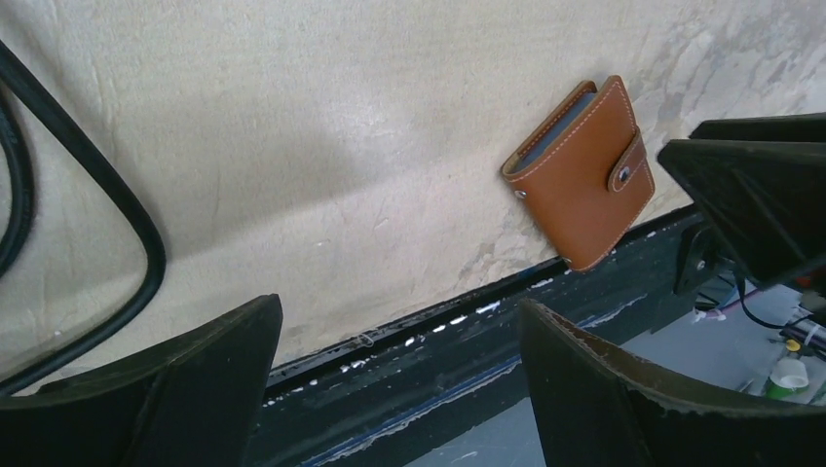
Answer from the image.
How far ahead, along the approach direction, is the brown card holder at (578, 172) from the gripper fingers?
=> 9.9 centimetres
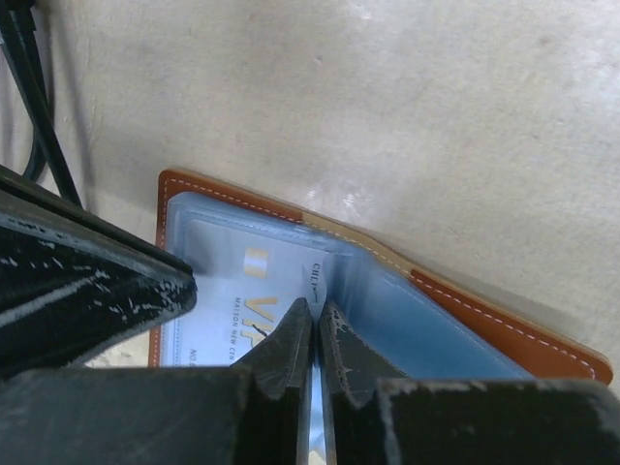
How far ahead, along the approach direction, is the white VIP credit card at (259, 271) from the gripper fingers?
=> 1.1 centimetres
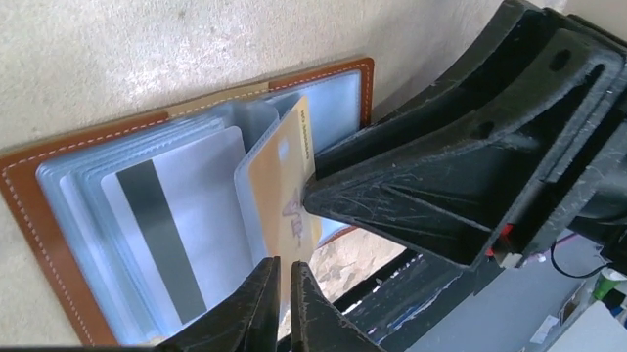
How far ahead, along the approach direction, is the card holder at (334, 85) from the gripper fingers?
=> 8.5 centimetres
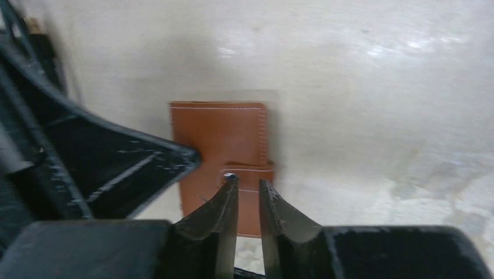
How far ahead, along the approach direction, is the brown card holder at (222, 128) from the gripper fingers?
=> 4.6 centimetres
